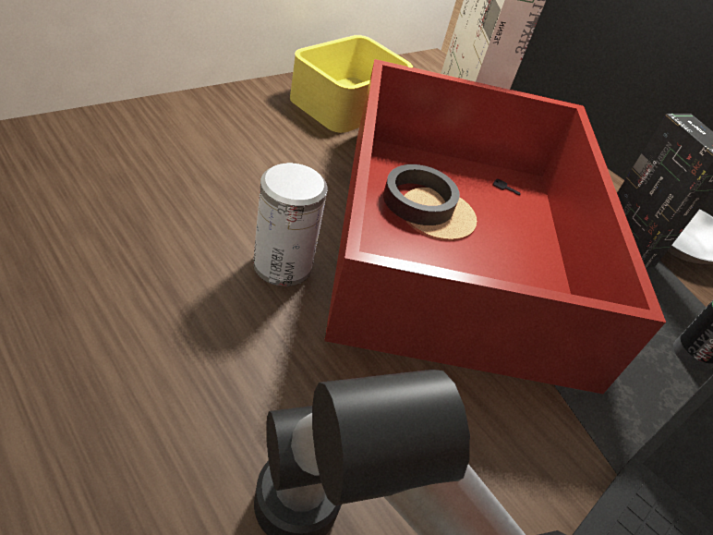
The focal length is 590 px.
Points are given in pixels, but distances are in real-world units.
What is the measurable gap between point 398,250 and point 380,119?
0.787 feet

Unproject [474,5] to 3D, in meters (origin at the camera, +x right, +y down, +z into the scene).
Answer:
(0.185, -0.412, 0.927)

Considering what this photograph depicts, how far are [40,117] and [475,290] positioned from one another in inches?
24.16

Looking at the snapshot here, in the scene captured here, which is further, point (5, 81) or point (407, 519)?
point (5, 81)

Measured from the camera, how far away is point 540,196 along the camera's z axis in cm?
85.8

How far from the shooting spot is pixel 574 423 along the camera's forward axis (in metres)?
0.59

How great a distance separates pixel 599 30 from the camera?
118.2 cm

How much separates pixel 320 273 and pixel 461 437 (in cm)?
43.4

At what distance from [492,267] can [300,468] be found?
1.385 ft

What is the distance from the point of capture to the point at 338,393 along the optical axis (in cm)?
24.8

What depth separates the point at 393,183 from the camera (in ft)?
2.50

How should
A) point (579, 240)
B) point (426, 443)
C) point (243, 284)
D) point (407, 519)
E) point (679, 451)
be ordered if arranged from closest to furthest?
point (426, 443) < point (407, 519) < point (679, 451) < point (243, 284) < point (579, 240)

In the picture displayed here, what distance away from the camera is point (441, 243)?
2.430 feet

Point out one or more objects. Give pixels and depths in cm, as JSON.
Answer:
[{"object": "box", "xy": [670, 183], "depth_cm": 71.5}, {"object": "can", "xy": [288, 223], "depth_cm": 57.5}, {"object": "bin", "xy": [344, 67], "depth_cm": 98.0}]

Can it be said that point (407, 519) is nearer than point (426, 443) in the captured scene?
No

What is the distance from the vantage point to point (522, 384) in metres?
0.61

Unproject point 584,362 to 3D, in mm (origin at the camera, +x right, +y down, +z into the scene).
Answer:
(228, 95, 589)

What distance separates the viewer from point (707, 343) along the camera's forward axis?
2.123 feet
